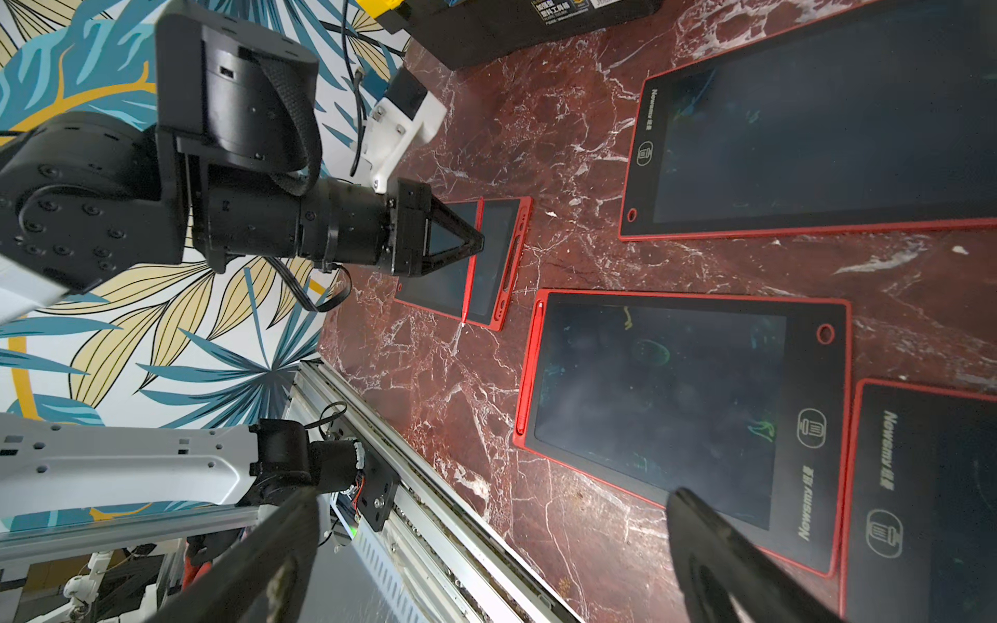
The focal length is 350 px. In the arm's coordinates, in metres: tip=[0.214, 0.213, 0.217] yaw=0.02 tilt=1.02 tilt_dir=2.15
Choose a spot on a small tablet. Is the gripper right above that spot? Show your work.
Small tablet: pixel (676, 390)
Spot straight below the gripper: (684, 469)
Gap right in the image ≈ 0.004 m
Gap up in the image ≈ 0.049 m
Image right, in the arm's axes = (cos(yaw), sin(yaw)) = (cos(0.02), sin(0.02)) = (1.000, 0.020)
Image up, in the arm's axes = (-sin(yaw), cos(yaw)) = (-0.020, 1.000)
Move = gap right × image right + gap up × image up = 0.004 × (1.000, 0.020) + 0.049 × (-0.020, 1.000) = (0.003, 0.049) m
New position = tip + move = (0.214, 0.213) + (0.003, 0.049) = (0.217, 0.262) m
Length of the move = √(0.003² + 0.049²) = 0.049 m
Lined up (within 0.02 m)? 0.049 ≥ 0.02, so no
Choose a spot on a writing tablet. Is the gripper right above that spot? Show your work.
Writing tablet: pixel (832, 128)
Spot straight below the gripper: (684, 469)
Gap right in the image ≈ 0.121 m
Gap up in the image ≈ 0.193 m
Image right, in the arm's axes = (cos(yaw), sin(yaw)) = (cos(0.02), sin(0.02)) = (1.000, 0.020)
Image up, in the arm's axes = (-sin(yaw), cos(yaw)) = (-0.020, 1.000)
Move = gap right × image right + gap up × image up = 0.121 × (1.000, 0.020) + 0.193 × (-0.020, 1.000) = (0.117, 0.195) m
New position = tip + move = (0.214, 0.213) + (0.117, 0.195) = (0.331, 0.408) m
Length of the move = √(0.117² + 0.195²) = 0.227 m
Lined up (within 0.02 m)? 0.227 ≥ 0.02, so no
